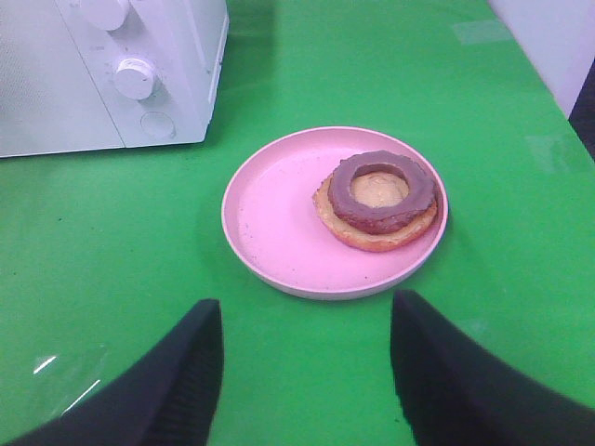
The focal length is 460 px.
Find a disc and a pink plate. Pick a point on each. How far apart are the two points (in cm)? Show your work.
Disc: pixel (351, 193), depth ≈ 43.7 cm
Pink plate: pixel (270, 223), depth ≈ 46.2 cm
Gap in the image plane ≈ 8.4 cm
Depth gap = 46.2 - 43.7 = 2.5 cm
Straight-line distance = √(gap in the image plane² + depth gap²) = √(8.4² + 2.5²) = 8.8 cm
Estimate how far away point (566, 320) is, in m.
0.39
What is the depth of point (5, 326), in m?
0.42
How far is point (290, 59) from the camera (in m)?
0.66
